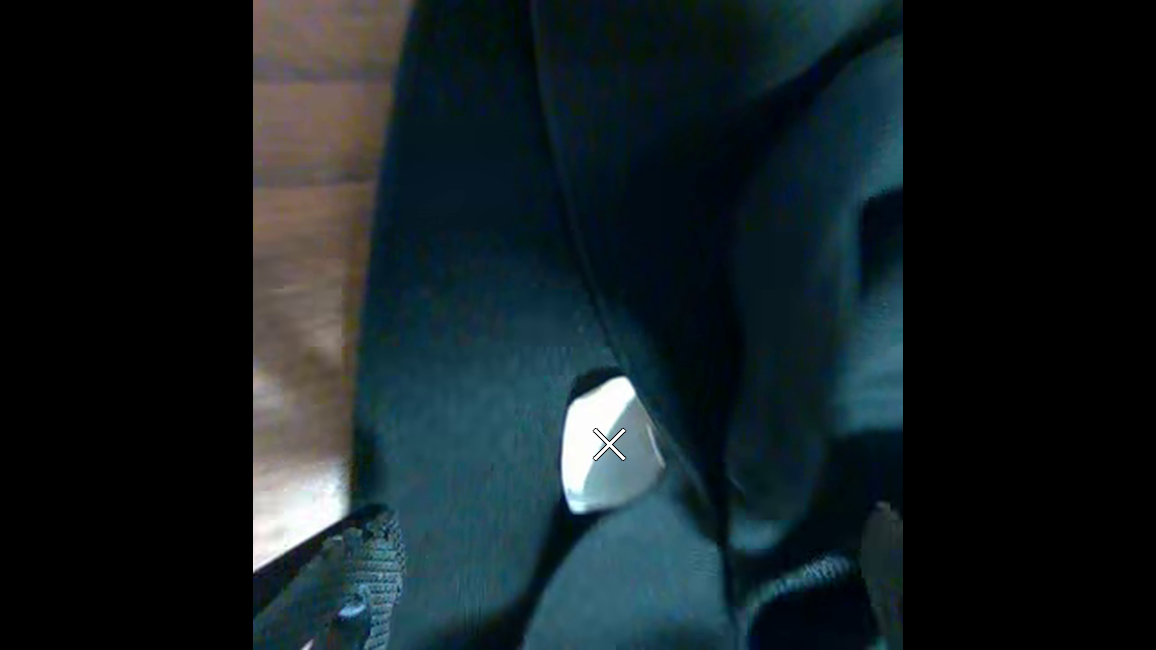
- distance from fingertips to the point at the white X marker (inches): 1
